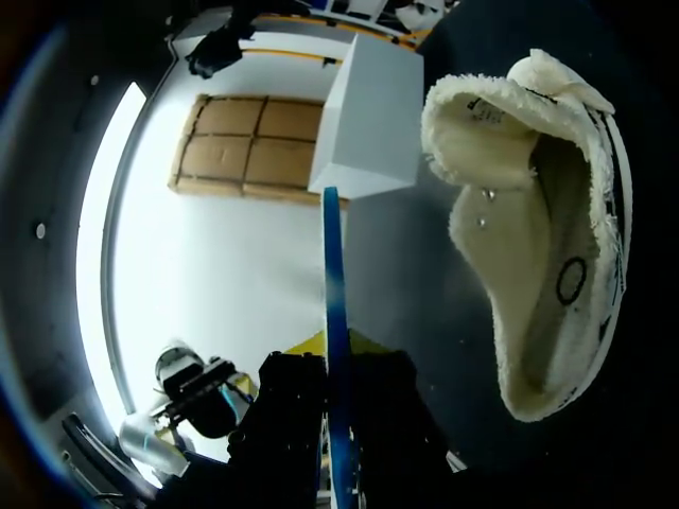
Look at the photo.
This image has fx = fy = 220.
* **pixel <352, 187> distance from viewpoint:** 18.9 inches.
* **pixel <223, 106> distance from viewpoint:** 49.6 inches.
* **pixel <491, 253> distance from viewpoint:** 4.1 inches.
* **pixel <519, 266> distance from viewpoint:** 4.0 inches.
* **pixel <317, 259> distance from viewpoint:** 61.2 inches.
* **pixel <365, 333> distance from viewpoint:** 18.2 inches.
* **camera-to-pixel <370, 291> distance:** 18.6 inches.
